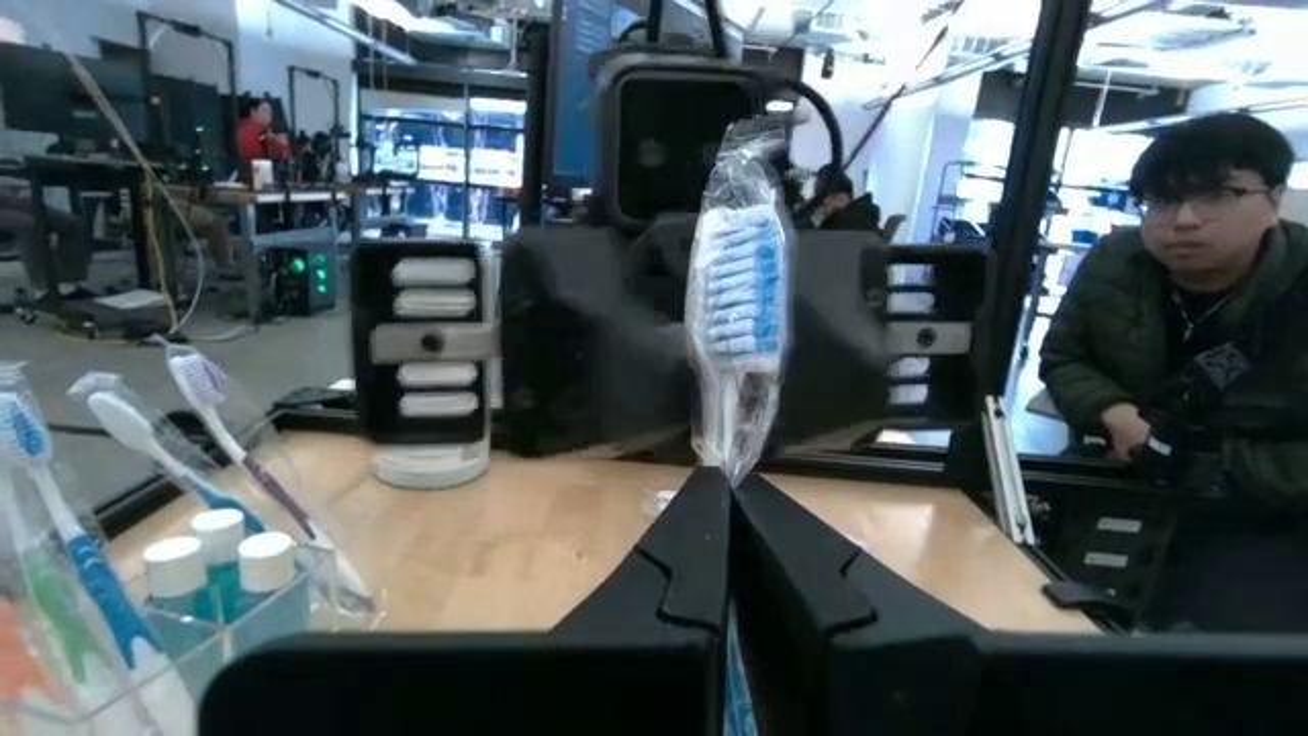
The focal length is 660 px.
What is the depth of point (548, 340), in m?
0.164
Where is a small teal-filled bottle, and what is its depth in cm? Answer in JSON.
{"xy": [215, 524], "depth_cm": 32.7}
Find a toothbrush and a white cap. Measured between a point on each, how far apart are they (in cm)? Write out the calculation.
Toothbrush: at (201, 381), depth ~ 32.5 cm
White cap: at (266, 550), depth ~ 31.6 cm
Offset in the image plane ~ 9.0 cm
Depth offset = 32.5 - 31.6 = 0.9 cm
Distance = sqrt(offset in the image plane**2 + depth offset**2) = sqrt(9.0**2 + 0.9**2) = 9.0 cm
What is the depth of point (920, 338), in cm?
20.0
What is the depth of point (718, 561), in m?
0.072
